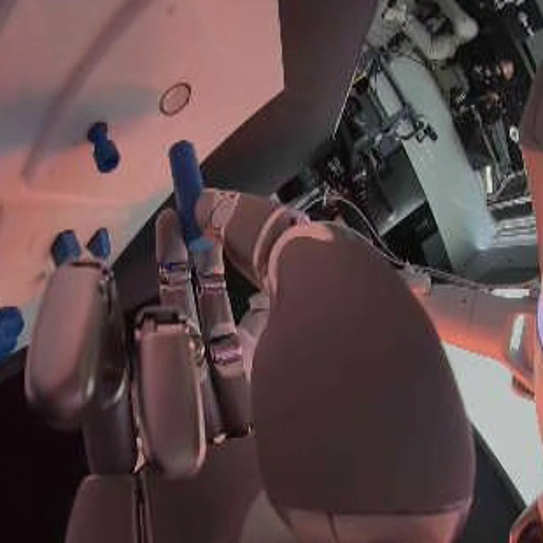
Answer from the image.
How far is the spot at pixel (91, 126) from where the picture was taken? Use a full sentence.
Seen from the camera, the spot at pixel (91, 126) lies at a depth of 3.8 in.
Tell me how far into the scene the spot at pixel (242, 65) sits, measured from the camera. Use a full sentence.
By my estimate, the spot at pixel (242, 65) is 5.9 in from the camera.
Ranking the spot at pixel (403, 205) and the spot at pixel (107, 214) by distance from the camera, which comes out farther? Use a full sentence.
Of the spot at pixel (403, 205) and the spot at pixel (107, 214), the more distant from the viewpoint is the spot at pixel (403, 205).
What's the distance to the spot at pixel (235, 119) from the camera position? Use a full sentence.
The distance between the lens and the spot at pixel (235, 119) is 8.3 in.
Which of the spot at pixel (225, 128) and the spot at pixel (459, 338) is at the front, depth-wise? Use a full sentence.
Between the spot at pixel (459, 338) and the spot at pixel (225, 128), the nearer to the camera turns out to be the spot at pixel (225, 128).
